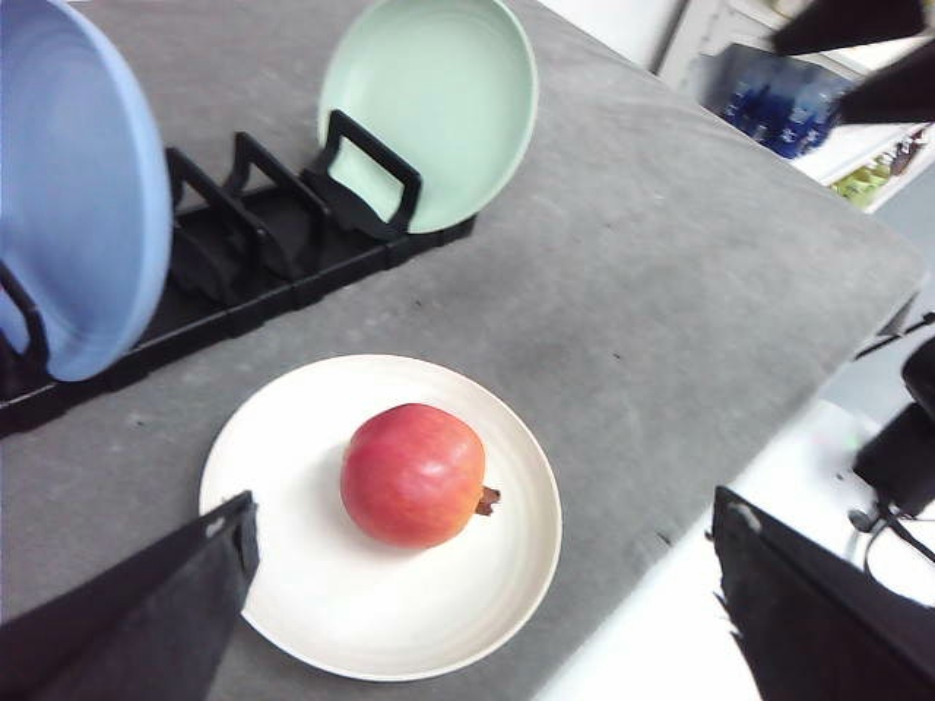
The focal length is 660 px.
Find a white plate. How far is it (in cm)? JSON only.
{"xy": [358, 606], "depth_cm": 35.3}
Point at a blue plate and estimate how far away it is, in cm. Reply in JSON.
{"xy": [85, 203], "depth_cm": 37.5}
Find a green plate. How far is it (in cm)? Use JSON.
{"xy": [433, 73], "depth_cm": 56.6}
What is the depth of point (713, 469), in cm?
49.3
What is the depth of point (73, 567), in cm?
33.4
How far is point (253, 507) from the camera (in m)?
0.118
